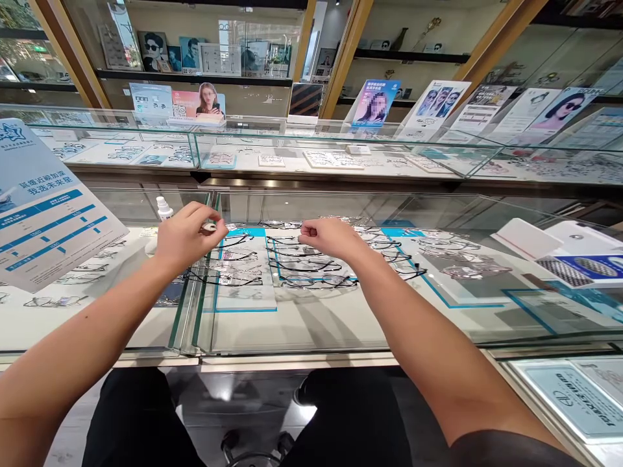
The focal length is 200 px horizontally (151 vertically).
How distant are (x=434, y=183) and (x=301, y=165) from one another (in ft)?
3.456

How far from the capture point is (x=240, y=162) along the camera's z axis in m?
1.238

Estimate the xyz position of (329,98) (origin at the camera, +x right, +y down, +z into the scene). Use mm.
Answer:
(136, -1552, 1852)

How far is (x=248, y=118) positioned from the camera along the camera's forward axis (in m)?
1.661

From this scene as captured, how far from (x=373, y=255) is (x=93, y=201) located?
0.514m

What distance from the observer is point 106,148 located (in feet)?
3.439

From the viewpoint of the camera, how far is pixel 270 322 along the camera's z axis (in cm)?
50.6

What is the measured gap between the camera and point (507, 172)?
6.392ft

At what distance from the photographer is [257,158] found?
4.302 ft

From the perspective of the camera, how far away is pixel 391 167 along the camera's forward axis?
1.604m

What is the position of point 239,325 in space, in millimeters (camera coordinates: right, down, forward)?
(-176, 306, 473)

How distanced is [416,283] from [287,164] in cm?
108.4

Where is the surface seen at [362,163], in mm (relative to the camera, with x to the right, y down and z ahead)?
(318, -639, 1543)

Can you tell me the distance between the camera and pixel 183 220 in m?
0.239

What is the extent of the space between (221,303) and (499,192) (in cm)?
249.7

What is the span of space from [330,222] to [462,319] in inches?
24.08

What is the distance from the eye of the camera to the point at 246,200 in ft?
4.846

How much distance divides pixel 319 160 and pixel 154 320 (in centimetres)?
147.5
